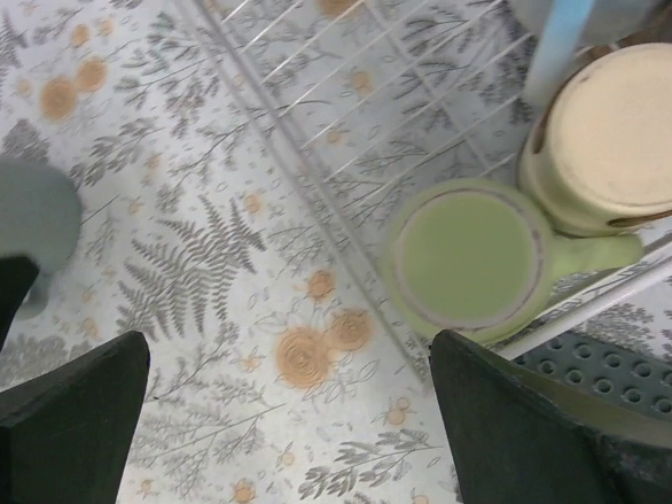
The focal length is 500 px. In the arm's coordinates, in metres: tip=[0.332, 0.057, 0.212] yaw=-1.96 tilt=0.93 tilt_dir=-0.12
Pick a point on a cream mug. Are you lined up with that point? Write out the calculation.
Cream mug: at (635, 140)
Going straight down, the gripper lands at: (392, 308)
Gap right in the picture: about 0.112 m
Gap up in the picture: about 0.071 m
Picture right, in the arm's axes = (cos(yaw), sin(yaw)) = (cos(-1.96), sin(-1.96)) = (-0.379, -0.925)
Picture up, in the arm's axes = (-sin(yaw), cos(yaw)) = (0.925, -0.379)
Move = gap right * picture right + gap up * picture up = 0.112 * (-0.379, -0.925) + 0.071 * (0.925, -0.379) = (0.023, -0.131) m
Target = tip + move = (0.332, 0.057) + (0.023, -0.131) = (0.355, -0.074) m
Length of the move = sqrt(0.023^2 + (-0.131)^2) = 0.133 m
Lined up (within 0.02 m)? 0.133 >= 0.02, so no
